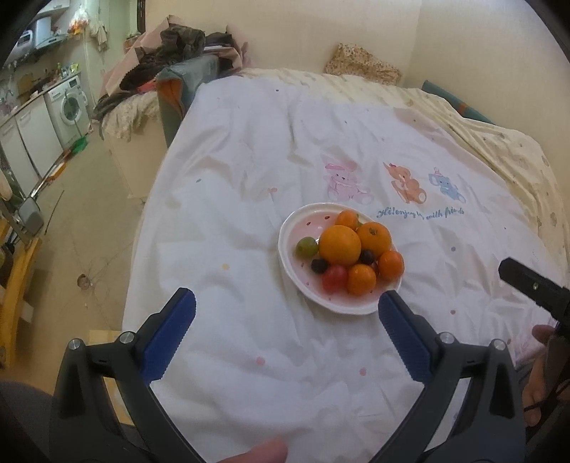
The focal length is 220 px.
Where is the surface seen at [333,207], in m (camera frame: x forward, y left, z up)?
(0.372, -0.082, 0.037)

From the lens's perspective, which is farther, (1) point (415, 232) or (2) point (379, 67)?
(2) point (379, 67)

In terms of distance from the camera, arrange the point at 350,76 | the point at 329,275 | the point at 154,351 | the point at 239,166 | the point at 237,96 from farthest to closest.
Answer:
the point at 350,76, the point at 237,96, the point at 239,166, the point at 329,275, the point at 154,351

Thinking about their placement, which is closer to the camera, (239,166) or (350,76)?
(239,166)

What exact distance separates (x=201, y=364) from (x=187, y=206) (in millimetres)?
234

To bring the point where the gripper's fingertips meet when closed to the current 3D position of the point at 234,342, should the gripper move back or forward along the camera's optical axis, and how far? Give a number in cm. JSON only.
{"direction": "forward", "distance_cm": 8.4}

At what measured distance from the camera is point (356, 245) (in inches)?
11.48

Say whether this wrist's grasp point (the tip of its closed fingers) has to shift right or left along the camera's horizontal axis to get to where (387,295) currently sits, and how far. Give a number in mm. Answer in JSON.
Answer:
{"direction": "right", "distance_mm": 51}

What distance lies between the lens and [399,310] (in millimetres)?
85

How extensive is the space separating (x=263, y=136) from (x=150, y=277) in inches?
15.50

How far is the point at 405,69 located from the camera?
4.244 ft

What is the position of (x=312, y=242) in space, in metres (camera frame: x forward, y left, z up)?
(0.306, -0.036, -0.019)

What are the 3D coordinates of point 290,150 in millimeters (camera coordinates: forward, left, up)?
(476, -9, 179)

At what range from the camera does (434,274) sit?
31.0 centimetres

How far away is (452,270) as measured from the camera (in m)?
0.32

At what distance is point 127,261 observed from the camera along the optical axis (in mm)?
788

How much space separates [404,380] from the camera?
197mm

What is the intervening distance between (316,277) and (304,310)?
0.06 m

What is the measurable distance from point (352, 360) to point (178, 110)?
56.0 cm

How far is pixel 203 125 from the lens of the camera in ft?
1.36

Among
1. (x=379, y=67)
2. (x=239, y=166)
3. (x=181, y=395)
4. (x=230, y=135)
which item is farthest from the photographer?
(x=379, y=67)

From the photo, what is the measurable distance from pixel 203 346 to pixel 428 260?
1.214ft

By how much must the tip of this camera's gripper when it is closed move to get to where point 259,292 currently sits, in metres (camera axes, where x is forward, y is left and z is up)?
(0.133, 0.032, -0.044)

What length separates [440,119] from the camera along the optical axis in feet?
2.57

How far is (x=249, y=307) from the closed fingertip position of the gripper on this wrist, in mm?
139

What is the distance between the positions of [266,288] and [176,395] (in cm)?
17.3

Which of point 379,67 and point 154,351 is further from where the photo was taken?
point 379,67
